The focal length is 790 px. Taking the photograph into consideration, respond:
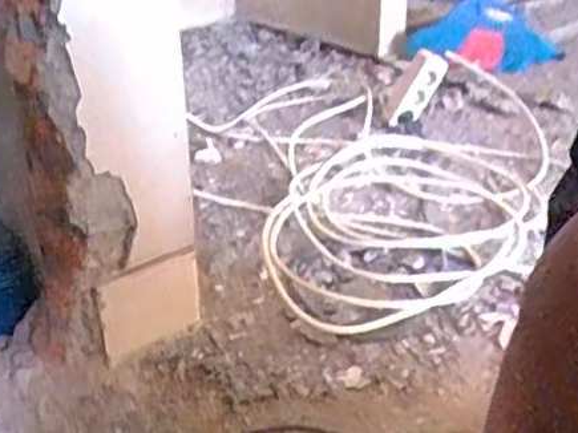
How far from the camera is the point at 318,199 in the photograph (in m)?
1.318

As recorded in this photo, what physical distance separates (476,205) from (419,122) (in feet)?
1.218

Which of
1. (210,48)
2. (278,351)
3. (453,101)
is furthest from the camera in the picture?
(210,48)

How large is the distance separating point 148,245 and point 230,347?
0.587 ft

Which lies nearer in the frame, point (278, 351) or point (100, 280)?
point (100, 280)

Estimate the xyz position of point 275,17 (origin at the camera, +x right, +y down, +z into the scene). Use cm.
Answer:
(-4.4, -66.0, 262.5)

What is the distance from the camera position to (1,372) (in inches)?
34.59

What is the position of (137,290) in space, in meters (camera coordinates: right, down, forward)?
(-0.173, 0.084, 0.897)

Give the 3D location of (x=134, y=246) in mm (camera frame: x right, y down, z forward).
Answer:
(-171, 33, 871)

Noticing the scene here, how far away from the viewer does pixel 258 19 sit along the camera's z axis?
2584mm

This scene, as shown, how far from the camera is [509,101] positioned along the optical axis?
5.887 ft

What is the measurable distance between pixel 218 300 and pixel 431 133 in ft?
2.490

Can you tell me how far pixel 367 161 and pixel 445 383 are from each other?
1.933 feet

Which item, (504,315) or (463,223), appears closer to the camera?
(504,315)

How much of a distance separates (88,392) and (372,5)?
180.6 centimetres

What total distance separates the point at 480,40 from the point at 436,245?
1.086 metres

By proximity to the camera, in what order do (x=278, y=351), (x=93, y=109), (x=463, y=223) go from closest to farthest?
1. (x=93, y=109)
2. (x=278, y=351)
3. (x=463, y=223)

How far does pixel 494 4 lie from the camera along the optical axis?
237.1 cm

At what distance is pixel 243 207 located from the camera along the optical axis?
4.461 feet

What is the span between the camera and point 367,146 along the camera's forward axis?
147.2 cm

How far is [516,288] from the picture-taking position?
1.094 meters

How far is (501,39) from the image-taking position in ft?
7.229
